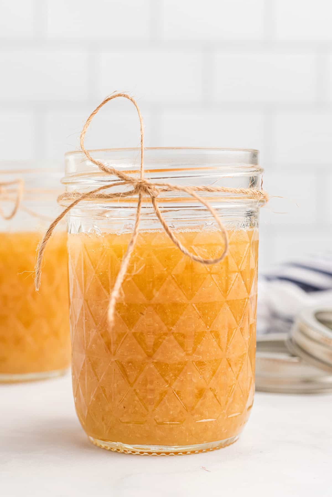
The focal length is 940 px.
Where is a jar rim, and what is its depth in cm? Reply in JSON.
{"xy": [168, 148], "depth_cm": 30.9}
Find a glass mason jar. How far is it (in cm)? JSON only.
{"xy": [165, 304], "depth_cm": 30.5}
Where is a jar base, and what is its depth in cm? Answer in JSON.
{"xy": [163, 448], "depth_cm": 30.9}
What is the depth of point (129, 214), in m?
0.31
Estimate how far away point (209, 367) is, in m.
0.31
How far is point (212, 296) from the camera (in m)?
0.31
